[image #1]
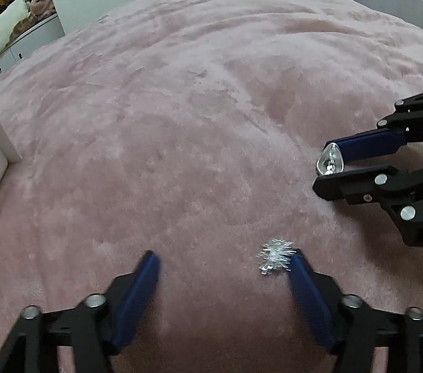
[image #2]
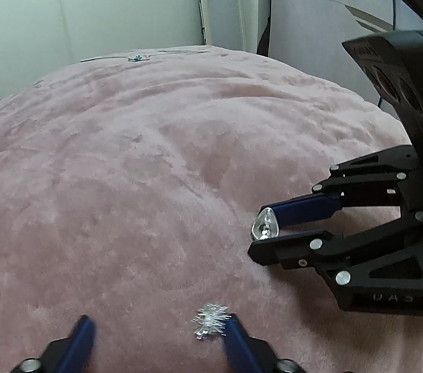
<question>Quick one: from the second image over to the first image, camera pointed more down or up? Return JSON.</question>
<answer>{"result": "down"}</answer>
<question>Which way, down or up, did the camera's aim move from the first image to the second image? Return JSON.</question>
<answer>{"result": "up"}</answer>
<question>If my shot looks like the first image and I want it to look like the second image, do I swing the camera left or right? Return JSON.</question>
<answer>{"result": "right"}</answer>
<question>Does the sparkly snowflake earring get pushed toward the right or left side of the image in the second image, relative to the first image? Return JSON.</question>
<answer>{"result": "left"}</answer>
